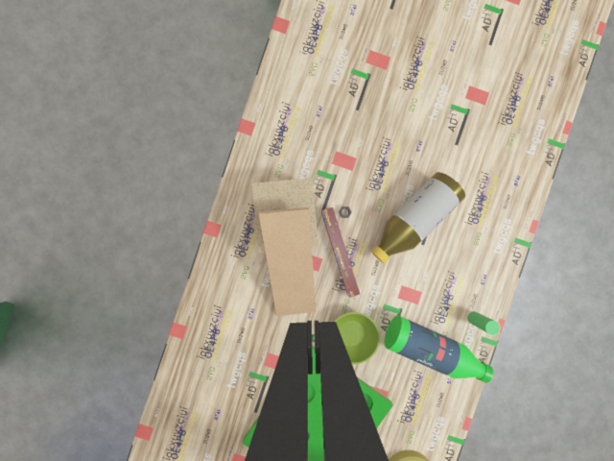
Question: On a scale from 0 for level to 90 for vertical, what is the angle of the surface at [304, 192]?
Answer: 0 degrees

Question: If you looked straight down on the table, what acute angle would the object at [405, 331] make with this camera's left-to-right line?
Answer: 24 degrees

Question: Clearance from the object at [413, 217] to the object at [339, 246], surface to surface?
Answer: 1.5 inches

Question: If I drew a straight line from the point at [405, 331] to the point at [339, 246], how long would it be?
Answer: 6.8 inches

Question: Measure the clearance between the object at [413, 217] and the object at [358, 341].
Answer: 3.6 inches

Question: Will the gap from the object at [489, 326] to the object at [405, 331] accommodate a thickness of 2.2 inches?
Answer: nope

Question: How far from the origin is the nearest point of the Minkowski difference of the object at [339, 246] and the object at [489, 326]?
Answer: 7.9 inches

